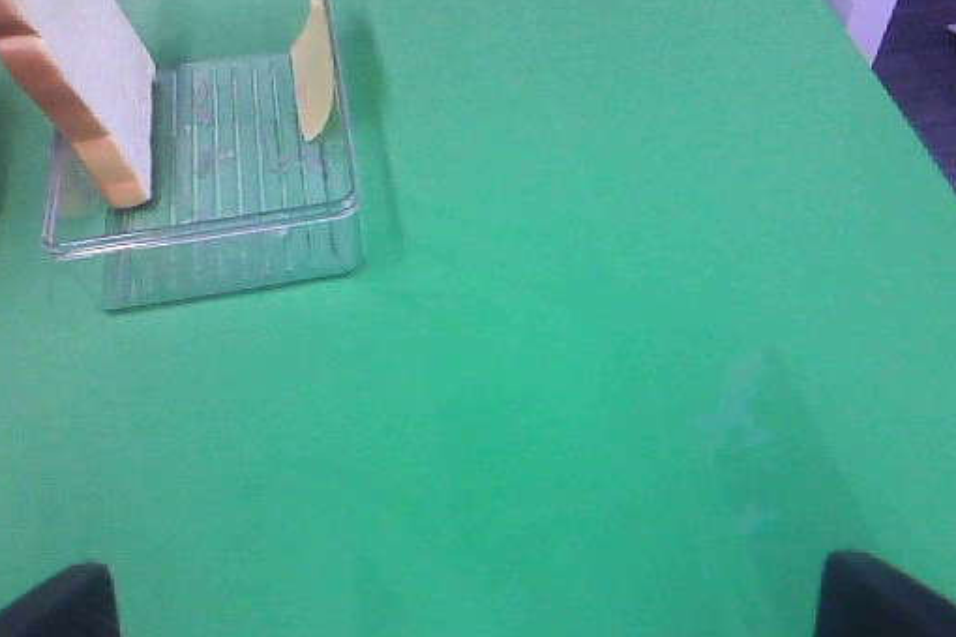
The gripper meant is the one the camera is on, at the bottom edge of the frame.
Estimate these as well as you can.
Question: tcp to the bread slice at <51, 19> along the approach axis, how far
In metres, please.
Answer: ~0.321 m.

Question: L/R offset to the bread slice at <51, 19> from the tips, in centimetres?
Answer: Left 16.3 cm.

